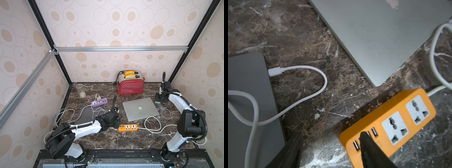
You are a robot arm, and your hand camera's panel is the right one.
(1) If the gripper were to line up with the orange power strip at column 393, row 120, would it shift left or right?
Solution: With respect to the fingers, the orange power strip at column 393, row 120 is located on the right.
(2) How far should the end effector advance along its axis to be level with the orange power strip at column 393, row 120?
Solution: The approach-axis offset between the TCP and the orange power strip at column 393, row 120 is 1.5in.
